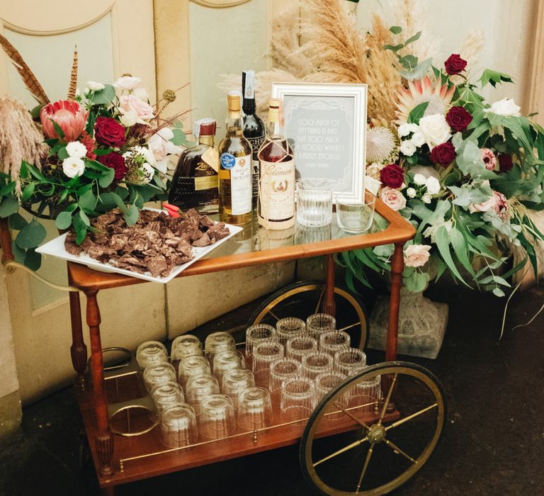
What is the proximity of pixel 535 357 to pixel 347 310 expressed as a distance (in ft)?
2.31

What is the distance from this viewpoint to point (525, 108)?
2756 millimetres

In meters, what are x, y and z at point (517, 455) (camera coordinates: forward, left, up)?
(2.07, -0.70, -0.59)

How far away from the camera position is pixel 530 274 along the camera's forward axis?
3.06 metres

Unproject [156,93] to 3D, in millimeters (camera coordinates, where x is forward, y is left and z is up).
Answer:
(2330, 370, 493)

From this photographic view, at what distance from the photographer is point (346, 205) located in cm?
173

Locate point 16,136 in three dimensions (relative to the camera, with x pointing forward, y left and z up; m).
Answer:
(1.46, 0.51, 0.22)

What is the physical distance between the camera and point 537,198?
2.30 metres

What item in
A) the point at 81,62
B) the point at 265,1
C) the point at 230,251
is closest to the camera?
the point at 230,251

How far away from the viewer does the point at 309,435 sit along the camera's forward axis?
175 centimetres

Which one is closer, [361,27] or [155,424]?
[155,424]

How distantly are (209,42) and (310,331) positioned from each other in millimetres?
1013

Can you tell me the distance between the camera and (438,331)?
253cm

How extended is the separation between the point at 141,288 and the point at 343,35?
3.44ft

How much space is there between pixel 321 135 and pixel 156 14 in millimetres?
753

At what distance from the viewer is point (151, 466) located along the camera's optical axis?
5.55ft

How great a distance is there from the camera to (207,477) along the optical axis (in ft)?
6.49

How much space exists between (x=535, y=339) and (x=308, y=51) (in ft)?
4.34

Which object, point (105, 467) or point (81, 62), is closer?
point (105, 467)

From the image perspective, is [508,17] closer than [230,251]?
No

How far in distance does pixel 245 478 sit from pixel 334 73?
1234 mm

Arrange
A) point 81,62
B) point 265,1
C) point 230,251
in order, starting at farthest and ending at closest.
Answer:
point 265,1
point 81,62
point 230,251

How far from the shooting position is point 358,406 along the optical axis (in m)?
1.91
